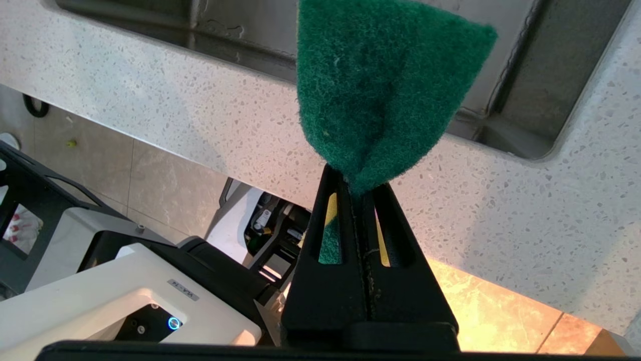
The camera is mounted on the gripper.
Q1. how far away is point x=417, y=205 from the camera in this shot
Options: 14 cm | 27 cm
A1. 27 cm

Q2. How far is point x=207, y=125 from where the picture was taken?
Options: 31 cm | 50 cm
A2. 31 cm

Q3. What's the range from the camera to point x=627, y=209?
Options: 23 cm | 72 cm | 41 cm
A3. 23 cm

